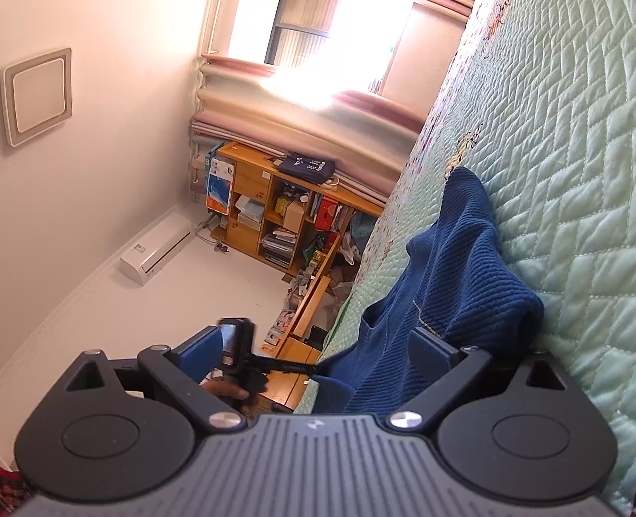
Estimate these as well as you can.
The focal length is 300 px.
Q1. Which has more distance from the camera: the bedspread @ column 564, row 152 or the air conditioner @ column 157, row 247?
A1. The air conditioner is further.

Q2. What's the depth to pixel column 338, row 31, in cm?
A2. I'd say 239.3 centimetres.

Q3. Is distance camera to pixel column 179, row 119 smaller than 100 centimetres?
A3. No.

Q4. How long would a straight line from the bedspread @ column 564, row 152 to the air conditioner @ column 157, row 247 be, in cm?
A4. Somewhere around 290.1 centimetres.

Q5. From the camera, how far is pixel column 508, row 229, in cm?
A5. The camera is 15.1 centimetres from pixel column 508, row 229.

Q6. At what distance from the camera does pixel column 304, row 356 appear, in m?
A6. Looks like 1.758 metres.

